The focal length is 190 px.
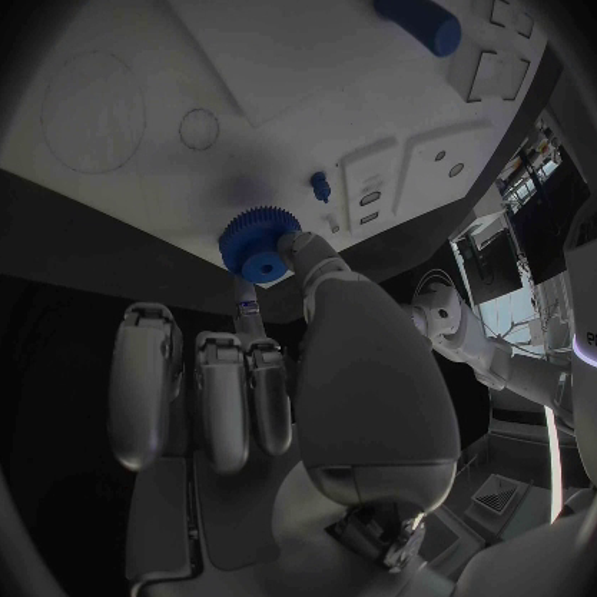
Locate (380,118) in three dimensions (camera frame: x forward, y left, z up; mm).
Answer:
(114, -61, 109)

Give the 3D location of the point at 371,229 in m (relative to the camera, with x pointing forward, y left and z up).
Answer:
(0.269, -0.109, 0.083)

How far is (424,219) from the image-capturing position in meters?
0.30

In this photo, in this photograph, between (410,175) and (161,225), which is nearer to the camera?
(161,225)

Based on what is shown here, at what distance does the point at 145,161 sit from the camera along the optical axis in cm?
8.3

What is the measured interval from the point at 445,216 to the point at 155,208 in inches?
17.81

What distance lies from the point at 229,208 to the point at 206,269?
95 millimetres

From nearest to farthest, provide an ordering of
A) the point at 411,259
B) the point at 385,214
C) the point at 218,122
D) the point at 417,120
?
the point at 218,122 → the point at 417,120 → the point at 385,214 → the point at 411,259

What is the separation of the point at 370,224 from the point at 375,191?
67 millimetres

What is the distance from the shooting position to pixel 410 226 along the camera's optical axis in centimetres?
31.0

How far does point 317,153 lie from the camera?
134 mm

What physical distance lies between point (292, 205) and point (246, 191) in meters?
0.05

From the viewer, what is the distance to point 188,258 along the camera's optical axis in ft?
0.61

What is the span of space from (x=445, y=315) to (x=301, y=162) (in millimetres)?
346

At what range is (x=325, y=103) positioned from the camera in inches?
3.88

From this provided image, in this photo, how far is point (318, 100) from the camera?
3.77 inches

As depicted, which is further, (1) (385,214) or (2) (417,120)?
(1) (385,214)

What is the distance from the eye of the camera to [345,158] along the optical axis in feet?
0.47

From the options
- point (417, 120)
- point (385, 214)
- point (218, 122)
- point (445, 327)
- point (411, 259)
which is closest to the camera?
point (218, 122)

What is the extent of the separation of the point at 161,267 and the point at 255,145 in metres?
0.15

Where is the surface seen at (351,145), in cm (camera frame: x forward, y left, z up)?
(13.4, -4.3, 9.8)

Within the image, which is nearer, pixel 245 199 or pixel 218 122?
pixel 218 122

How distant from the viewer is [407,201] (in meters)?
0.22
